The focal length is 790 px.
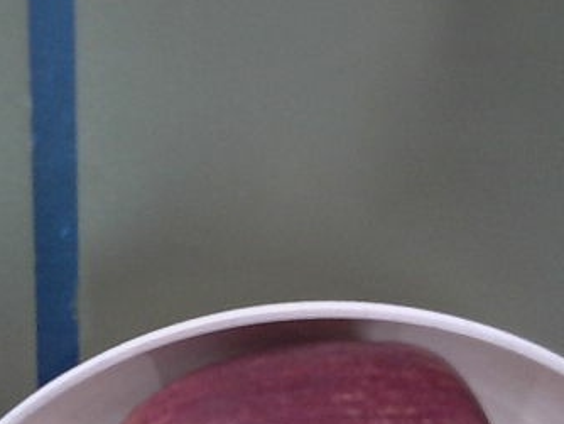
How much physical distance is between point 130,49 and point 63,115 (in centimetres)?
2.1

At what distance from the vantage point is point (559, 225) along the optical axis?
0.599 feet

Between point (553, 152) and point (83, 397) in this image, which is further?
point (553, 152)

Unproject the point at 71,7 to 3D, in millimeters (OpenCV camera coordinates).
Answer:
(-44, -43, 168)

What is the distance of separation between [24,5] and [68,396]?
8.2 centimetres

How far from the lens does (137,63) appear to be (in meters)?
0.171

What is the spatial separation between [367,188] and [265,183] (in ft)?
0.075

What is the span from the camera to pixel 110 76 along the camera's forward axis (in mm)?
171

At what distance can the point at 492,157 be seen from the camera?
17.9cm

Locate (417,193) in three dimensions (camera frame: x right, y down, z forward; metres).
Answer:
(0.030, -0.004, 0.179)

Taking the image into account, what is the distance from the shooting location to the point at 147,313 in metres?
0.181

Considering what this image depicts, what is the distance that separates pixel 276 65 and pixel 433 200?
46 mm

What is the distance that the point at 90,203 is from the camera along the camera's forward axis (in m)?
0.176

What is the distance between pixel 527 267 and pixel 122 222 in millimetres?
93

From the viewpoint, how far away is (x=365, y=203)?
7.05 inches

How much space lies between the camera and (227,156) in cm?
17.6

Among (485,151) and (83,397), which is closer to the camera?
(83,397)

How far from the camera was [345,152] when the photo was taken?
0.177 m

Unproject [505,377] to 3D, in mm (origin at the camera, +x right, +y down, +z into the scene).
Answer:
(47, 35, 167)
